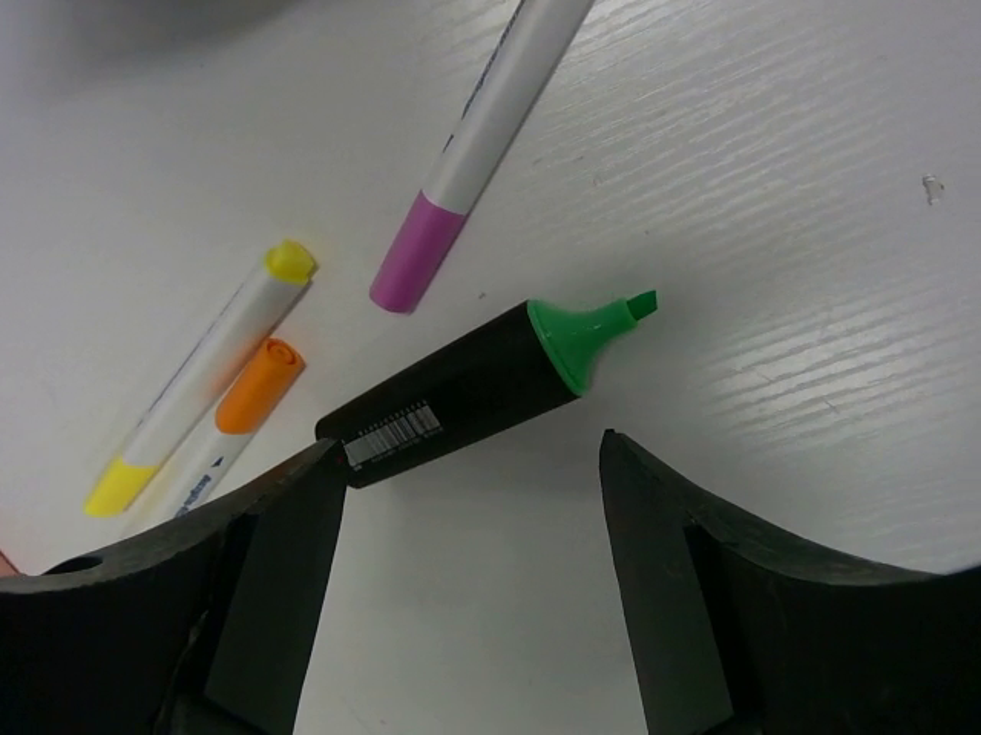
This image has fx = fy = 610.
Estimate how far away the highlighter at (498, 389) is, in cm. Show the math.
Physical size ≈ 2.6 cm
Edges: (470, 333), (516, 424)
Size in pixels = √((516 - 470)² + (424 - 333)²) = 102 px
Depth = focal length × physical size / size in pixels = 610 × 2.6 / 102 = 15.5 cm
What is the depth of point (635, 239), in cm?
14.6
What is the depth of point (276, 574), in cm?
10.2
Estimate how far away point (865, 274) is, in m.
0.140
